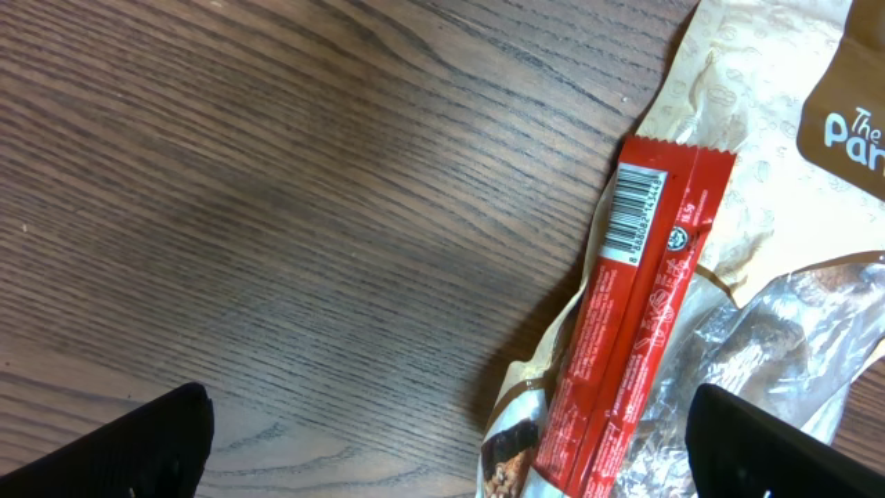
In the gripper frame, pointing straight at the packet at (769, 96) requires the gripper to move up.
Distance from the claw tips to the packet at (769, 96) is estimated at 13.9 cm.
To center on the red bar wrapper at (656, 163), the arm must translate right.
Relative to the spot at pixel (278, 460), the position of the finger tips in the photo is higher.
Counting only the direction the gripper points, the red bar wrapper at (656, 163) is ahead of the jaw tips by 7.5 cm.
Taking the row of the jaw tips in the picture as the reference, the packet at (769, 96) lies above it.
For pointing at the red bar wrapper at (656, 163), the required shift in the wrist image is up.
